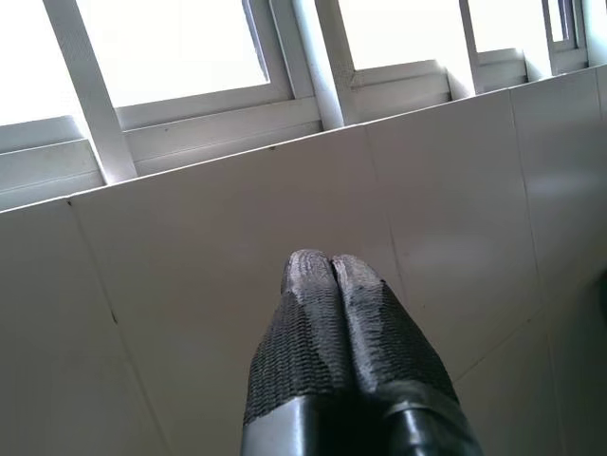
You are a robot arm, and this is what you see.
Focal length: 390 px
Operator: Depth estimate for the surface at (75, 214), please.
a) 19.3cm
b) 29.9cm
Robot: a)
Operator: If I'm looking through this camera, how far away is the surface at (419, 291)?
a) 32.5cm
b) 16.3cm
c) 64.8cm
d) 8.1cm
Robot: a)
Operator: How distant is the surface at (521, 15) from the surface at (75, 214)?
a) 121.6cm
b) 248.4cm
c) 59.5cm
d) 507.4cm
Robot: c)
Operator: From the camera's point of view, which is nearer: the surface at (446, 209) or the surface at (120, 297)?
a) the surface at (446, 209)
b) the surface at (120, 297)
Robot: b)
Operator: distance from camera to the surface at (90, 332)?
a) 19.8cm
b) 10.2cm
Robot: a)
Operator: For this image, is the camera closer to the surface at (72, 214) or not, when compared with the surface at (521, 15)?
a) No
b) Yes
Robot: b)
